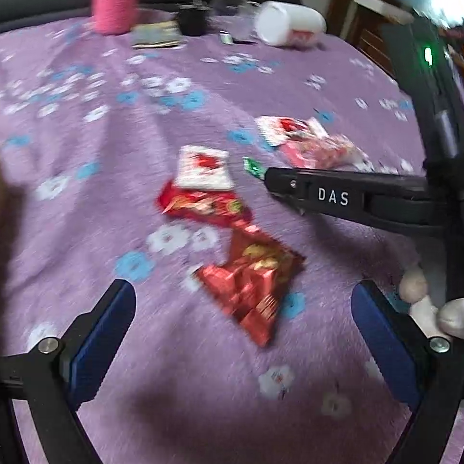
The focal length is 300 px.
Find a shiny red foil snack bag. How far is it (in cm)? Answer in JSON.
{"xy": [250, 285], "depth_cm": 16.0}
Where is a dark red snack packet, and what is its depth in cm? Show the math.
Location: (212, 207)
Endpoints: (158, 197), (250, 213)
Size in pixels = sqrt((250 - 158)**2 + (213 - 197)**2) = 93 px
True size ~ 6.7 cm
Depth = focal length * true size / size in pixels = 300 * 6.7 / 93 = 21.6 cm
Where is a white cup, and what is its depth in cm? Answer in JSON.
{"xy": [282, 23], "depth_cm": 44.9}
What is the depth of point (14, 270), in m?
0.145
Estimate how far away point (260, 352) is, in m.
0.152
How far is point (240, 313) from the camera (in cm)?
15.6
